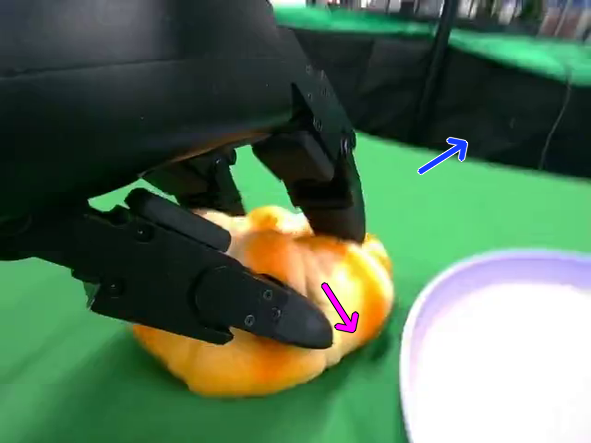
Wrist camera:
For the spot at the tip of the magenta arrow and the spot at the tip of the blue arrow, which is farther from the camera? the spot at the tip of the blue arrow
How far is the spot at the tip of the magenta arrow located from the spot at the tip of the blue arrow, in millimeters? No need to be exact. approximately 682 mm
